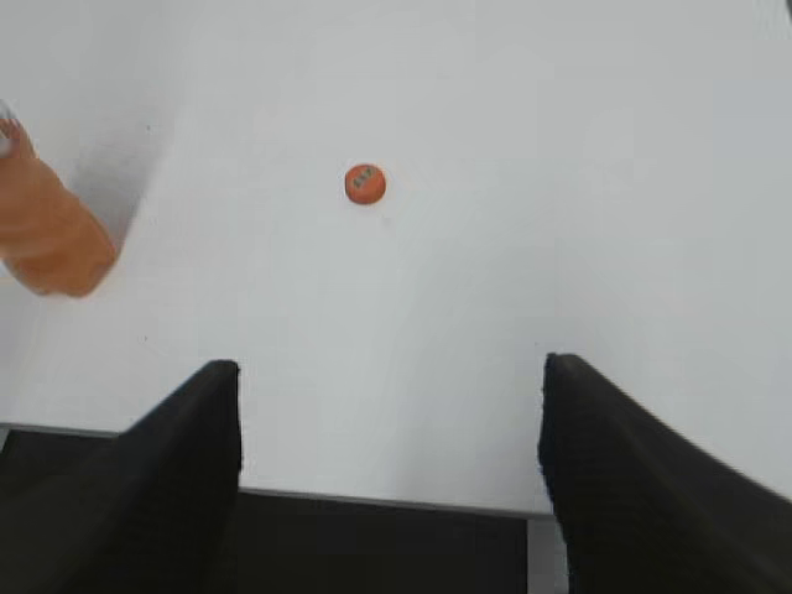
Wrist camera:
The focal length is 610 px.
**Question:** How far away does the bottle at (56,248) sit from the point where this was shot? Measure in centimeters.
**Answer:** 36.9 cm

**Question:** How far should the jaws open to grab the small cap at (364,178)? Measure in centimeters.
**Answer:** 2.7 cm

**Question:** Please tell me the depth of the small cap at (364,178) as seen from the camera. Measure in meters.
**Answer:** 0.417 m

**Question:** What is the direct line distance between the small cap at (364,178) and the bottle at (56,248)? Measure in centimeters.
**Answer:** 19.5 cm

